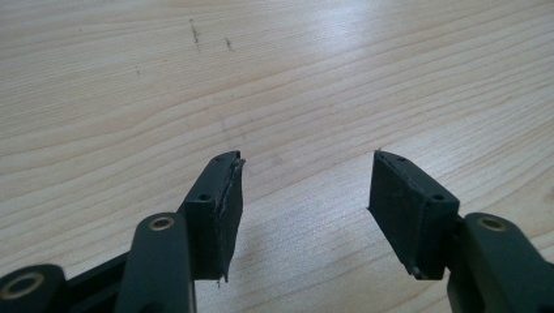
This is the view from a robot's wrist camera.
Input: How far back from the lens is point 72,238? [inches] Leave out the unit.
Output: 5.1
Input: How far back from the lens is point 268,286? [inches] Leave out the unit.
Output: 4.7
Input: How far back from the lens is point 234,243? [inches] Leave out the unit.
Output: 3.4
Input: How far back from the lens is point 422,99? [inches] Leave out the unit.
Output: 6.7
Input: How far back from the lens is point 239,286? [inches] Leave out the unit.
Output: 4.7
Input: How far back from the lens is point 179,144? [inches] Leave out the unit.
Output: 6.1
